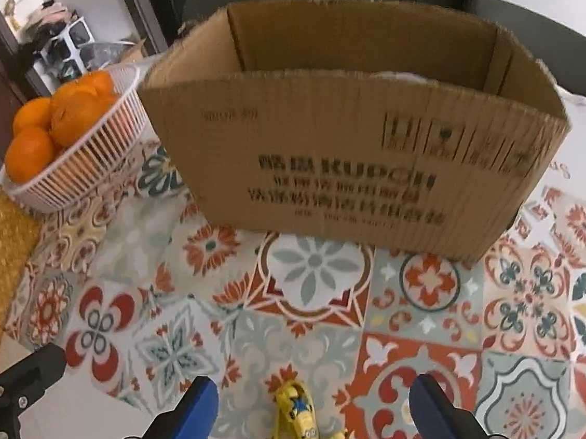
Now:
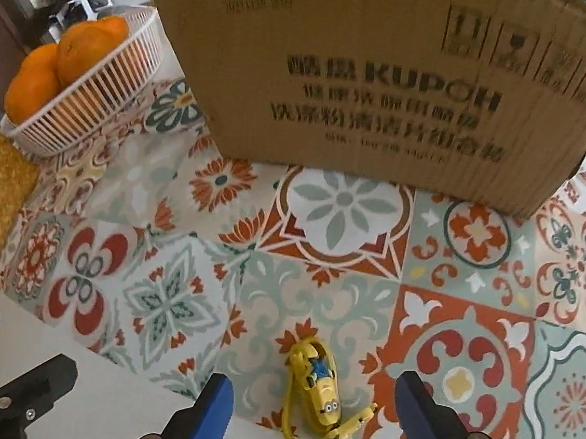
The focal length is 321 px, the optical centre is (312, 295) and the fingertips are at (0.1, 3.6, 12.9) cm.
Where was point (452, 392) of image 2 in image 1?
[409, 417]
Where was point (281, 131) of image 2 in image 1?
[258, 208]
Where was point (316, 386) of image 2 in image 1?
[298, 418]
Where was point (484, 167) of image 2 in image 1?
[429, 229]
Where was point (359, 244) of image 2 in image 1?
[328, 300]
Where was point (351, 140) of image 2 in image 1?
[316, 214]
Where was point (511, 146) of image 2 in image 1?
[450, 212]
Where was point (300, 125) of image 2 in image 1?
[273, 204]
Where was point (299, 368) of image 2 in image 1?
[283, 405]
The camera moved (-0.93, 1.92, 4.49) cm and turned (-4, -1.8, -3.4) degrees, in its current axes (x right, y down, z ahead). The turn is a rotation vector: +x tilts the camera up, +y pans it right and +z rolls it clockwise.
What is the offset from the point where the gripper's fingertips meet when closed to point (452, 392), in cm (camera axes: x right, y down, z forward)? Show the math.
Same point in image 1: (409, 417)
Lens distortion: too large to triangulate
Estimated depth ≈ 16.0 cm
Right of the camera ≈ 7.8 cm
Down from the camera ≈ 5.4 cm
From the fingertips = (right, down, depth) - fingertips = (7.8, 5.4, 16.0) - (0.1, 3.6, 12.9) = (7.7, 1.8, 3.1) cm
If I closed now, would that point be between the fingertips? no
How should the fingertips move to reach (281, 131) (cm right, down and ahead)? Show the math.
Same point in image 1: (258, 208)
Lens distortion: too large to triangulate
Estimated depth ≈ 17.8 cm
Right of the camera ≈ -1.9 cm
Down from the camera ≈ -10.1 cm
From the fingertips = (right, down, depth) - fingertips = (-1.9, -10.1, 17.8) - (0.1, 3.6, 12.9) = (-2.0, -13.7, 4.9) cm
If I closed now, would that point be between the fingertips? no
